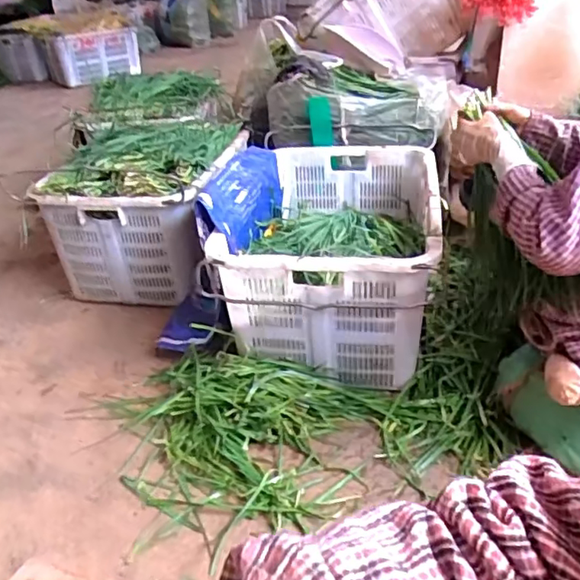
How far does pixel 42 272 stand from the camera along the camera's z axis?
5.203 feet

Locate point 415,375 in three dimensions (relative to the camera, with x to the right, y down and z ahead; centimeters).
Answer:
(26.0, 17.7, 120.3)

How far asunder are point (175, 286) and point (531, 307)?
82.2cm

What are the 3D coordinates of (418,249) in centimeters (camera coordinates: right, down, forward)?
(26.1, -8.3, 118.1)

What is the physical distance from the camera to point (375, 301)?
1073 mm

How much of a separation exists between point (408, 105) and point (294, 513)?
1.06 m

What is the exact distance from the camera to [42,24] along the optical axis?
2.53 meters

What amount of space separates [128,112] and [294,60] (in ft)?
1.74

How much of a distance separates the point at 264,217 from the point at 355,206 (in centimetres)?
26.8

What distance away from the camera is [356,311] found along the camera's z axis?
1.10 m

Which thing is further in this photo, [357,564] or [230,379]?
[230,379]

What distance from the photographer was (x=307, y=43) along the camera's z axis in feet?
5.53

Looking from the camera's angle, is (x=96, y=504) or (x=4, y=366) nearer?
(x=96, y=504)

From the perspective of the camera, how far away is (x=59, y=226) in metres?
1.33

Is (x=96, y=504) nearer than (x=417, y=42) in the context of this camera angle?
Yes

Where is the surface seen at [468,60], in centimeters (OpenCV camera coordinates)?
(53.1, -68.3, 173.3)

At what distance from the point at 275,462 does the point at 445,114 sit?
1.04 m

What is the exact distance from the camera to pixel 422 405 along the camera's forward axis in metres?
1.16

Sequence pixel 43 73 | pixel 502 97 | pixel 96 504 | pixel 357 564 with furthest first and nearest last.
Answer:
1. pixel 43 73
2. pixel 502 97
3. pixel 96 504
4. pixel 357 564

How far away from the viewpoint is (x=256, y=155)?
1421 mm

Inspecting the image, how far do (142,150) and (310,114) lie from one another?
44.5cm

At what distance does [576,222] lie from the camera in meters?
0.79

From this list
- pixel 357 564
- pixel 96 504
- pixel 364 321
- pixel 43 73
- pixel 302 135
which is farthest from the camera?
pixel 43 73
